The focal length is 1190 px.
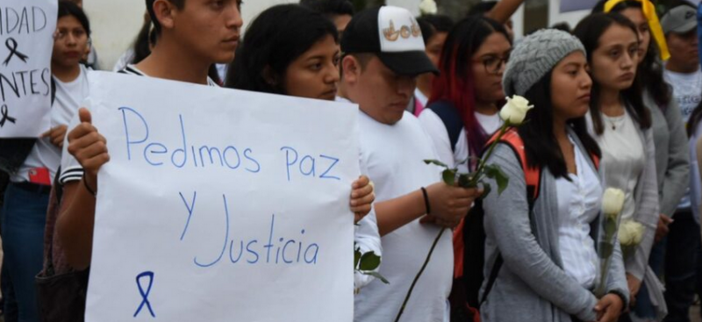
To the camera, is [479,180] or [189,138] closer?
[189,138]

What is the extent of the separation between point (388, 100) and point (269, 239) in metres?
1.35

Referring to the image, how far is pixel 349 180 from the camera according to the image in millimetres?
3021

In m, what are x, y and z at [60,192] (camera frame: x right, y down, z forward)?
(-0.70, 0.08, 2.88)

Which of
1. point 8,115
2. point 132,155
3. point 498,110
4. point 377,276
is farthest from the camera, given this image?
point 498,110

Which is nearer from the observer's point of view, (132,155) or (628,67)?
(132,155)

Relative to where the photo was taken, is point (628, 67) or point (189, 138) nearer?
point (189, 138)

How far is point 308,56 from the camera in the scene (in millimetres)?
3523

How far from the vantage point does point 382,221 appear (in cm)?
386

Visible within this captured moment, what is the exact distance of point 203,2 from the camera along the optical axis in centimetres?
293

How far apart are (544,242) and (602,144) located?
0.86 metres

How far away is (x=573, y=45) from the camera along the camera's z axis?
15.6 feet

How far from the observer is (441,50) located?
5543 millimetres

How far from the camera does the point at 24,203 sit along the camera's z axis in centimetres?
516

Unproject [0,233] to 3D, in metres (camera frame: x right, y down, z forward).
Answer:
(-1.61, 0.33, 5.46)

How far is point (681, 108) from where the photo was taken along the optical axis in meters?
7.07

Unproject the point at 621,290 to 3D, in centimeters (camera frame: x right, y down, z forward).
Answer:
(107, 51, 470)

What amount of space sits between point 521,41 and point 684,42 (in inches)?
101

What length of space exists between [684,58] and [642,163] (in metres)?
2.09

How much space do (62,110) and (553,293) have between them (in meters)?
2.33

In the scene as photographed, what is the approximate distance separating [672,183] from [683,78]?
1.34 meters

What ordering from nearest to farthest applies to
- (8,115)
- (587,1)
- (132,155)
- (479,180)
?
(132,155) → (479,180) → (8,115) → (587,1)

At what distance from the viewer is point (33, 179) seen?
517 centimetres
